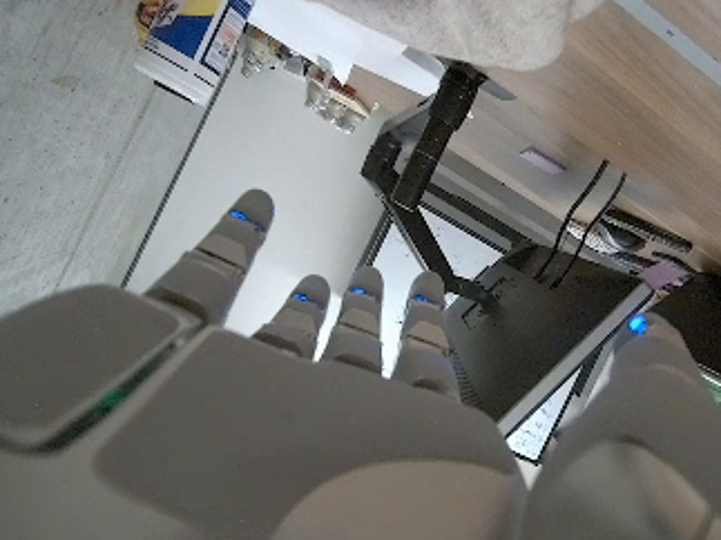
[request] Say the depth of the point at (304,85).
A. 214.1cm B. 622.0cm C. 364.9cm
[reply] A. 214.1cm
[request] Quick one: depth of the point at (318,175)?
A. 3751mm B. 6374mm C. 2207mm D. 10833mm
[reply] C. 2207mm
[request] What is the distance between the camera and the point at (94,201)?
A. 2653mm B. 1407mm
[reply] B. 1407mm
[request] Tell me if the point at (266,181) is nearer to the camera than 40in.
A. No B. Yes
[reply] A. No
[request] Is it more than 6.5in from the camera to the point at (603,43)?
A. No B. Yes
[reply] B. Yes
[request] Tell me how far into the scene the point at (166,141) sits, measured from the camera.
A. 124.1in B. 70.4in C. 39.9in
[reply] B. 70.4in
